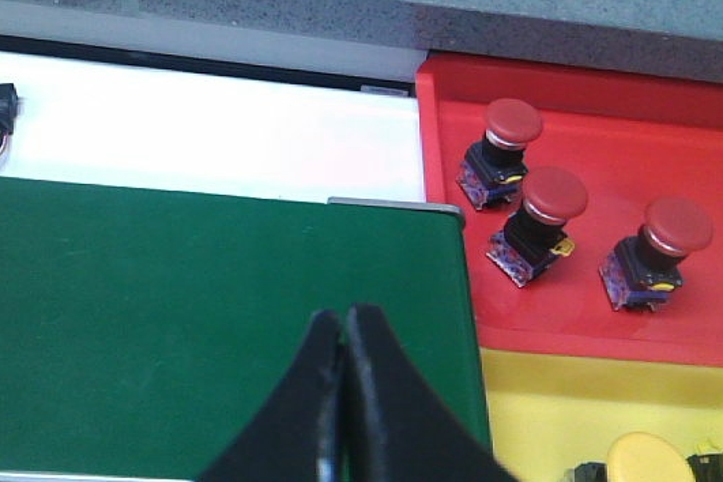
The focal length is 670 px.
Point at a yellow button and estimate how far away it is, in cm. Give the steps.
Pixel: (650, 478)
Endpoints: (607, 475), (692, 475)
Size in pixels = 692 - 607 = 85 px
Actual size ≈ 3.6 cm
Depth = focal length · actual size / size in pixels = 670 · 3.6 / 85 = 28.4 cm
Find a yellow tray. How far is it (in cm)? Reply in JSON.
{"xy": [558, 410], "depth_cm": 37.9}
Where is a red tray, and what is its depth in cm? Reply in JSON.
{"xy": [643, 138], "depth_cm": 53.9}
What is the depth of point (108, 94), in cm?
50.4
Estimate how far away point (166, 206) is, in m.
0.36
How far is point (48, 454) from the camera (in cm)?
27.1
